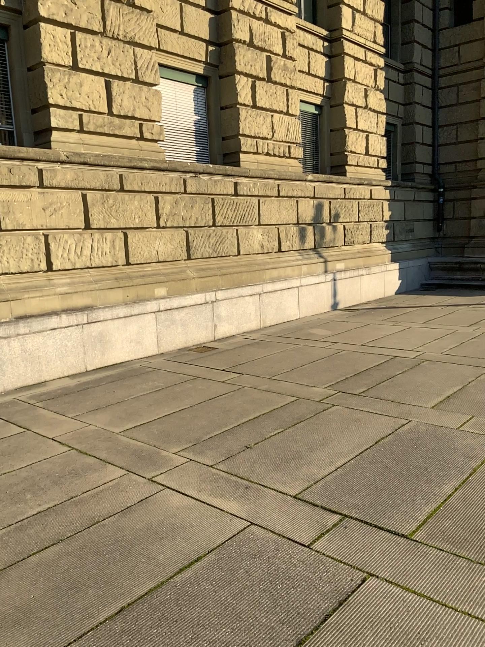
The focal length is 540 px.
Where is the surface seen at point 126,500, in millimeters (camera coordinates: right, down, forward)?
(-723, 1156, 3373)

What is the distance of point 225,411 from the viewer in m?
5.00

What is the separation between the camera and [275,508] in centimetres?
319

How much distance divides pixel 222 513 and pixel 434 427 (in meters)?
2.04

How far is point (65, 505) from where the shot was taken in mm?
3342

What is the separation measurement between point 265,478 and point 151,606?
1.36m

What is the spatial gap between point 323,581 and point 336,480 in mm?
1063

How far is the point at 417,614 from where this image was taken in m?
2.18

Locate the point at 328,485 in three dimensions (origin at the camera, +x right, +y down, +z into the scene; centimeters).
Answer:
(56, 108, 344)

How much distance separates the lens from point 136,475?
3736mm

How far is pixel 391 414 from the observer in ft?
15.3

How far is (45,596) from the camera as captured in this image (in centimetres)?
249

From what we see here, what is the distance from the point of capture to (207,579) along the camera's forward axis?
2.55 metres

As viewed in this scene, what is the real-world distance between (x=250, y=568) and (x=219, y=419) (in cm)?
222

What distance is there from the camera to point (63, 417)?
4.94 m

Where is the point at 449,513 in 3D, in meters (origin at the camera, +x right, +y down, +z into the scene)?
(1.12, 1.05, 2.88)
